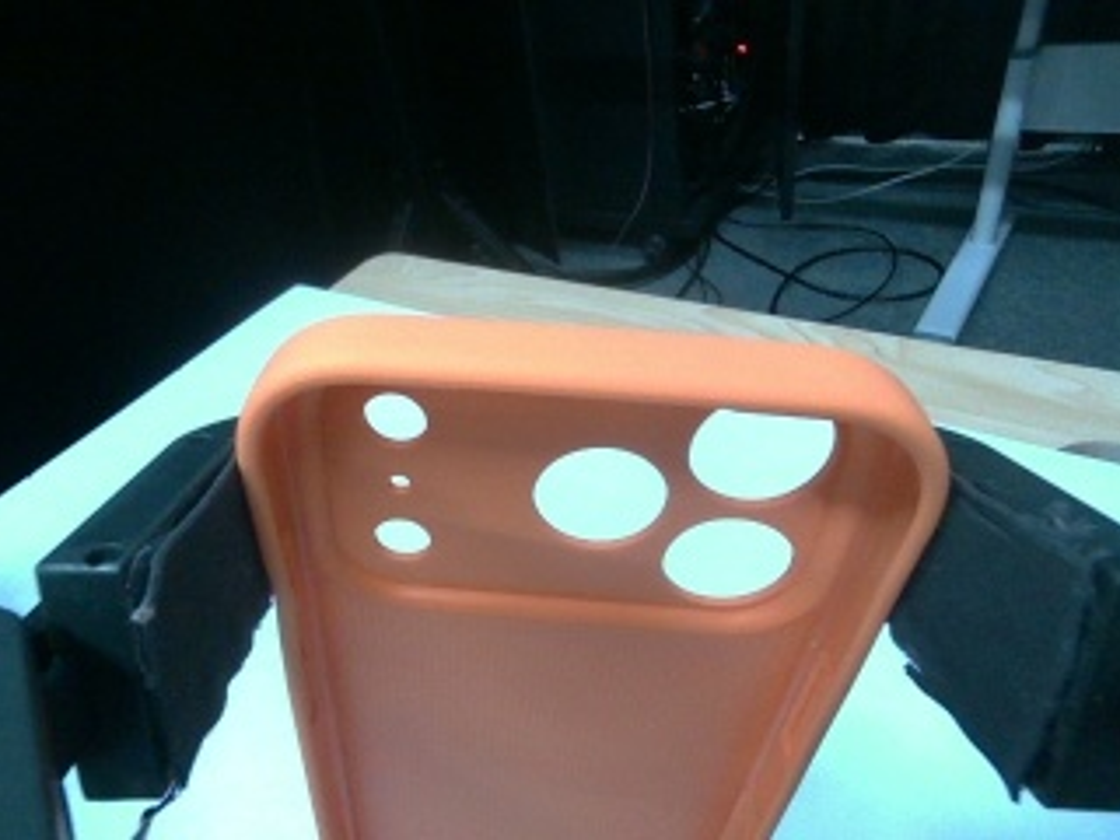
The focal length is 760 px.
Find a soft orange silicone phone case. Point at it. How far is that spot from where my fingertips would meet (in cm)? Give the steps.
Where the fingertips would meet: at (548, 462), depth ~ 11.2 cm
Soft orange silicone phone case: at (544, 694), depth ~ 10.2 cm
Ahead = object depth - fingertip depth = 10.2 - 11.2 = -1.0 cm
Right of the fingertips ~ -0.1 cm
Down from the fingertips ~ 3.1 cm
Distance = sqrt(ahead**2 + right**2 + down**2) = sqrt((-1.0)**2 + (-0.1)**2 + 3.1**2) = 3.3 cm
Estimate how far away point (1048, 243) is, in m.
1.537
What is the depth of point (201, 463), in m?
0.079
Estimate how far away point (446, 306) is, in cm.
58.1
